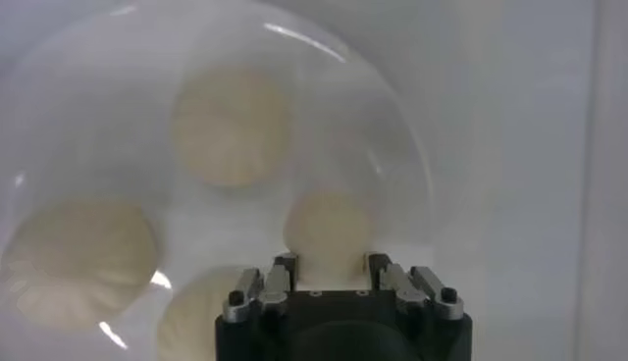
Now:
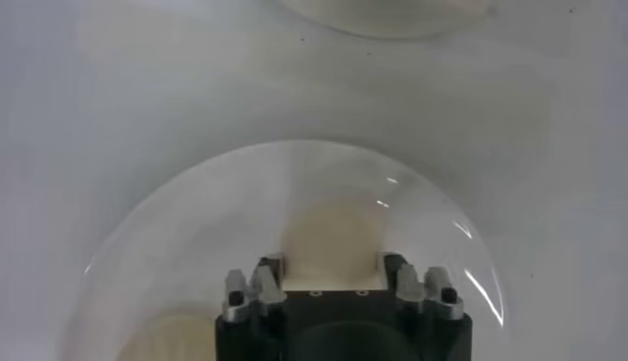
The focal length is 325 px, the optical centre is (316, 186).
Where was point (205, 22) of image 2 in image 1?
out of view
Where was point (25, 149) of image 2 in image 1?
out of view
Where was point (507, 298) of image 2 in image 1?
[434, 154]
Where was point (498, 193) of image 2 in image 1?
[412, 48]
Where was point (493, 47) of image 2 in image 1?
out of view
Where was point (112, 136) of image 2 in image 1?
out of view
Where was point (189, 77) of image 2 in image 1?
out of view
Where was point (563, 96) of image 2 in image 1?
out of view
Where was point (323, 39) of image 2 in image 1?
out of view
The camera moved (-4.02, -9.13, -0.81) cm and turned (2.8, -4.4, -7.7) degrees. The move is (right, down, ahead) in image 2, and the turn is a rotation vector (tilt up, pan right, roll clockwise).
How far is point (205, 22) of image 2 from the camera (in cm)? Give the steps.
Match in image 1: out of view, so can't triangulate
Depth ~ 22.7 cm
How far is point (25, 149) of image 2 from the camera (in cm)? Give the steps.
Match in image 1: out of view, so can't triangulate
Depth ~ 21.4 cm
